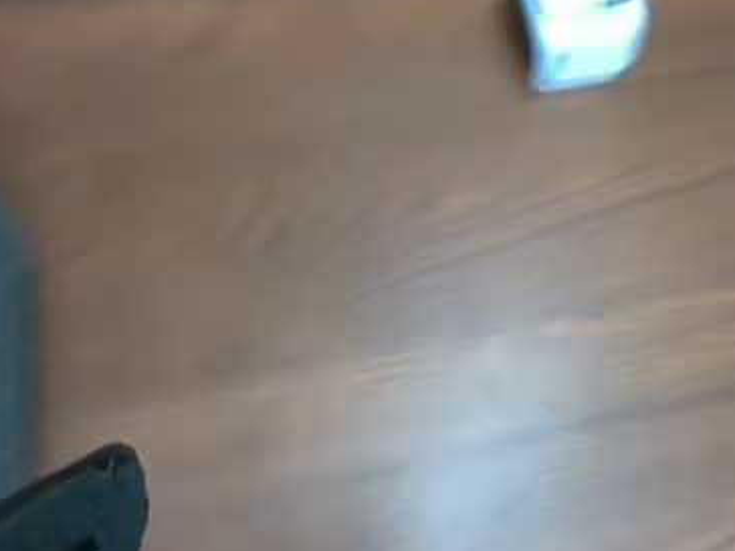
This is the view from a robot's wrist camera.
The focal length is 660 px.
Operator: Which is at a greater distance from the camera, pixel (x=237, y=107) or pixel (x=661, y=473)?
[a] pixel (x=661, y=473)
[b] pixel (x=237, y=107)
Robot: [b]
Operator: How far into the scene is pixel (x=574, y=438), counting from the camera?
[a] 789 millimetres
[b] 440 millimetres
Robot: [b]
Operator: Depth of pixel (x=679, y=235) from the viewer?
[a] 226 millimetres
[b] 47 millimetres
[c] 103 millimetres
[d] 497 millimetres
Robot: [d]
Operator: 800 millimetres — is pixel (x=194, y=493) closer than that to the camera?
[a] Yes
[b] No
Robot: [a]
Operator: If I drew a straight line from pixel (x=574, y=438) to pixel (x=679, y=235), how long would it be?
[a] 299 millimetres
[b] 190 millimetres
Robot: [b]
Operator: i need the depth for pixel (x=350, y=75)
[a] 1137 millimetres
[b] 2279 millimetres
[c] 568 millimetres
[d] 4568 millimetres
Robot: [c]
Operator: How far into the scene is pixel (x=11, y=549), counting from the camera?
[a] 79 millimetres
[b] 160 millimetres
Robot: [a]
